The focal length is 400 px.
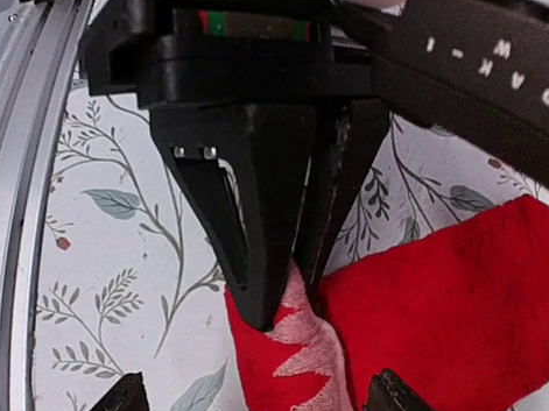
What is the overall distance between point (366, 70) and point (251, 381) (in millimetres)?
100

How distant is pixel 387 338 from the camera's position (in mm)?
139

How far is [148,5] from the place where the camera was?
2.70 inches

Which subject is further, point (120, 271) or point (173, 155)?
point (120, 271)

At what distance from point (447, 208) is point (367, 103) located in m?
0.096

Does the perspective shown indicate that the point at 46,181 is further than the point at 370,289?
Yes

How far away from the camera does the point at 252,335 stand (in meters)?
0.127

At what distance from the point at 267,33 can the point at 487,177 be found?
0.504 feet

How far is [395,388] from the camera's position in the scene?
3.26 inches

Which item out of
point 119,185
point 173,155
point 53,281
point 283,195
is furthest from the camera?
point 119,185

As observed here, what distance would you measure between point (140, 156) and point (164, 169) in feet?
0.055

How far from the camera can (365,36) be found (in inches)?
3.12

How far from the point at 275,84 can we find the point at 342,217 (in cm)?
5.2

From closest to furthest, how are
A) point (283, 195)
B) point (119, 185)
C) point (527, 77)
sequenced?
point (527, 77) < point (283, 195) < point (119, 185)

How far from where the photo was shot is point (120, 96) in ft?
0.709

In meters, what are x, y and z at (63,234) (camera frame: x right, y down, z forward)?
(-0.101, 0.015, 0.173)

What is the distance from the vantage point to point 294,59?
88mm

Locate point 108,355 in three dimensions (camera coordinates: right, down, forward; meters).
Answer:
(-0.067, 0.063, 0.146)

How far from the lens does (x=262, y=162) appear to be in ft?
0.306

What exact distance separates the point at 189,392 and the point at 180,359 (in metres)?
0.014

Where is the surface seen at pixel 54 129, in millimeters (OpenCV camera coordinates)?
(-129, -44, 205)

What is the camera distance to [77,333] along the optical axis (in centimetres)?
15.0

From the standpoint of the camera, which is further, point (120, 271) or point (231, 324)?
point (120, 271)
